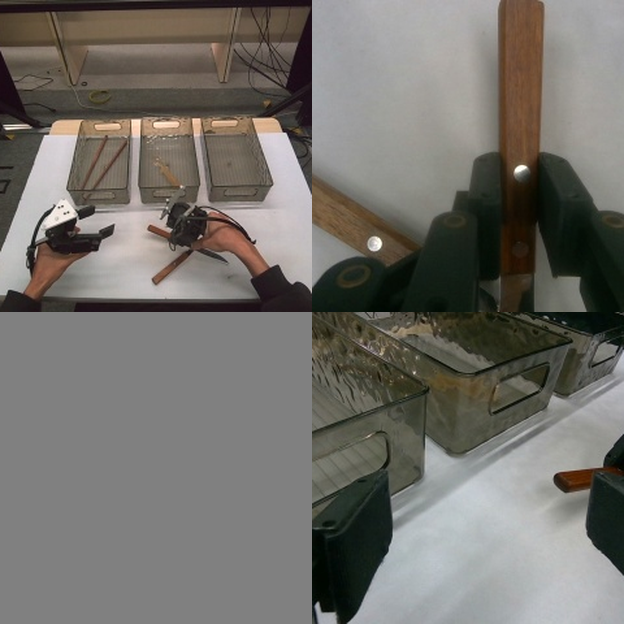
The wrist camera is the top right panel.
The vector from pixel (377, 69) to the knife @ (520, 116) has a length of 8.0 centimeters.
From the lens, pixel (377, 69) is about 13.2 centimeters away.
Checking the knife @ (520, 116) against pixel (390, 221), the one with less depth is the knife @ (520, 116).
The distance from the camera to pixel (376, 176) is 12.8 centimeters.
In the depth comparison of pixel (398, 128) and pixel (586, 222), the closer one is pixel (586, 222).
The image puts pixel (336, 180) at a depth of 13.0 centimeters.
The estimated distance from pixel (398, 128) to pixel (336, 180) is 3.6 centimeters.
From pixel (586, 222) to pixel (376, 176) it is 9.3 centimeters.
